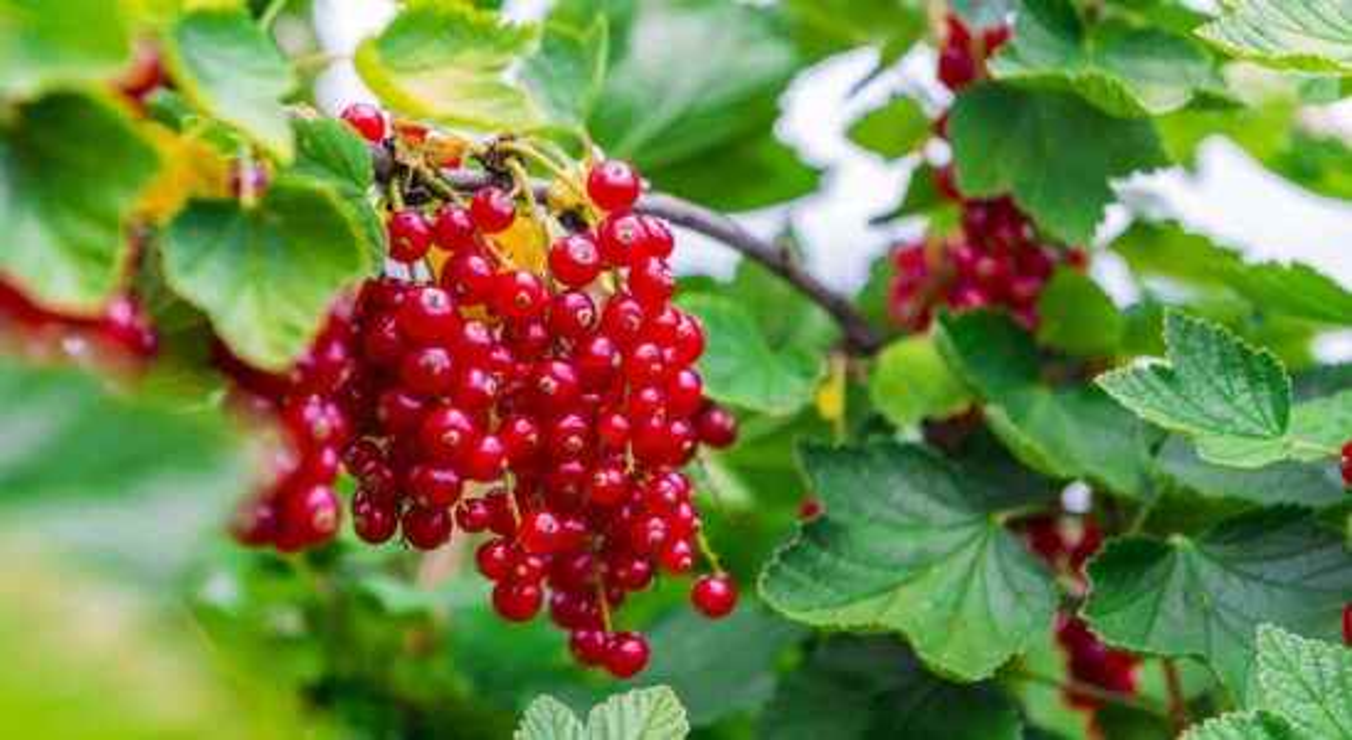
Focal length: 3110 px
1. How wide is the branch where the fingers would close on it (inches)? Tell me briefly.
The branch: about 0.2 inches.
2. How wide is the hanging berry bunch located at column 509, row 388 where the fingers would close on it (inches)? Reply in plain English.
The hanging berry bunch located at column 509, row 388: about 3.4 inches.
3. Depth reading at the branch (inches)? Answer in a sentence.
I'd say 25.4 inches.
